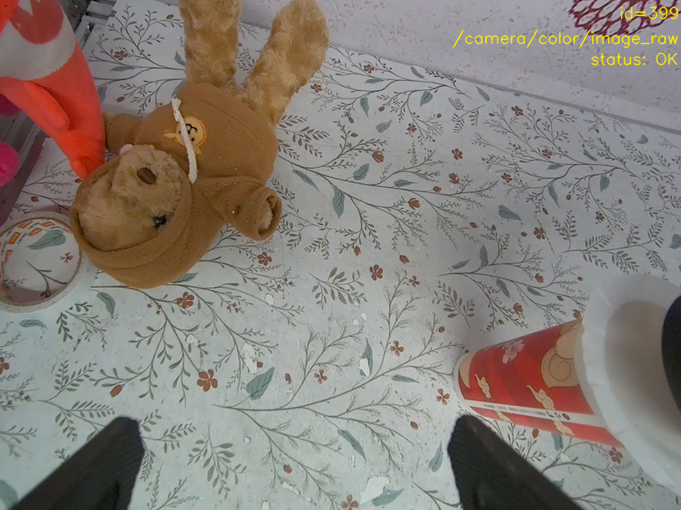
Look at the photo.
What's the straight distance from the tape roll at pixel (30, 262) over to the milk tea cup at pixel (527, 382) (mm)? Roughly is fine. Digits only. 440
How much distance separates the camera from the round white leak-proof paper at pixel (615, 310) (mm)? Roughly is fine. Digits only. 224
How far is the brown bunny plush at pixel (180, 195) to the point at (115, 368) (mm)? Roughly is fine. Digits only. 161
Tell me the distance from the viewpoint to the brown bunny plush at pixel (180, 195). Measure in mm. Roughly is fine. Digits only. 255
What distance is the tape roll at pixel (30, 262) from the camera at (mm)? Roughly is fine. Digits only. 290
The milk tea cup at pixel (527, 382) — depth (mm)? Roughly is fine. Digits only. 264
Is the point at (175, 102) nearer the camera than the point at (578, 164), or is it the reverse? point at (175, 102)
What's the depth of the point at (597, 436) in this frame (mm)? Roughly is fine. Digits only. 232
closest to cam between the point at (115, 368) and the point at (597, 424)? point at (597, 424)
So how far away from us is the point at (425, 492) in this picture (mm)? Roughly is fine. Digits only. 318
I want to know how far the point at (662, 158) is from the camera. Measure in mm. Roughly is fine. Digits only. 552
